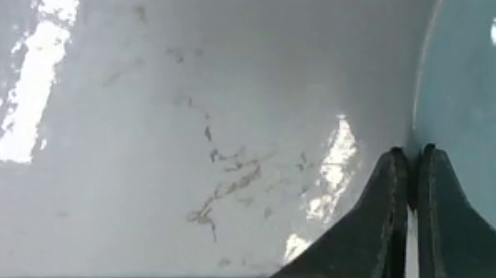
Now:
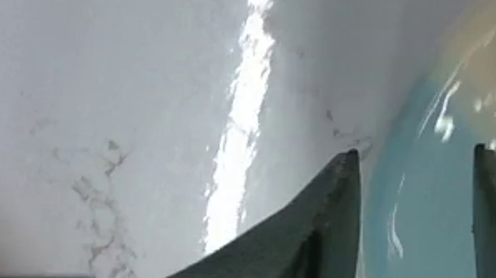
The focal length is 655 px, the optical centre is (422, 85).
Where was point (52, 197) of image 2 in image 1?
out of view
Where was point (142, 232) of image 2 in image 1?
out of view
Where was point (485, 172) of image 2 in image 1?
on the gripper
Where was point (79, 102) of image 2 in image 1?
out of view
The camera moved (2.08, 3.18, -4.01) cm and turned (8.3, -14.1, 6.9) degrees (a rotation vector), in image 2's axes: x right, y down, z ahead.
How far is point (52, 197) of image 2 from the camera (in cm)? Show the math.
In image 1: out of view, so can't triangulate
Estimated depth ≈ 20.7 cm
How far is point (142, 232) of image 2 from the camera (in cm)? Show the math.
In image 1: out of view, so can't triangulate
Estimated depth ≈ 21.3 cm
